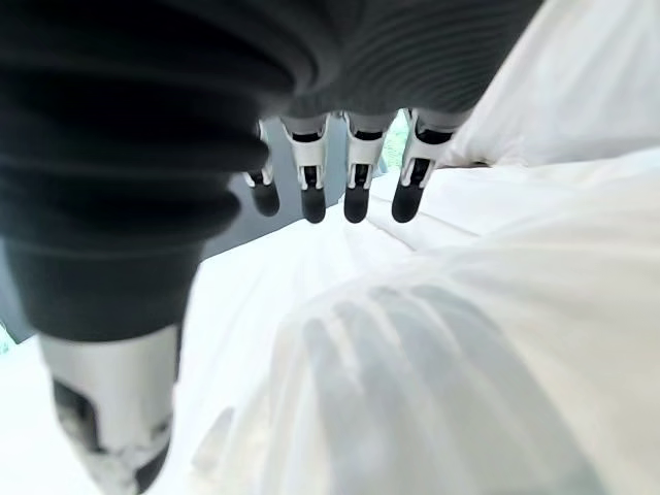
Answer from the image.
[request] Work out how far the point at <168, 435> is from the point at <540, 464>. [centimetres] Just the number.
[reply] 16.4
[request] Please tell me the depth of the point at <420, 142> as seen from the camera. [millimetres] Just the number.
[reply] 151
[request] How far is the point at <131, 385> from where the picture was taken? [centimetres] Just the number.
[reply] 7.0
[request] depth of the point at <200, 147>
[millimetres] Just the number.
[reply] 58
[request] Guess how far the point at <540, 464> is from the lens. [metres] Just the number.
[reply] 0.151
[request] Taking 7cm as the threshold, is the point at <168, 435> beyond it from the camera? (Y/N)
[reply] Y
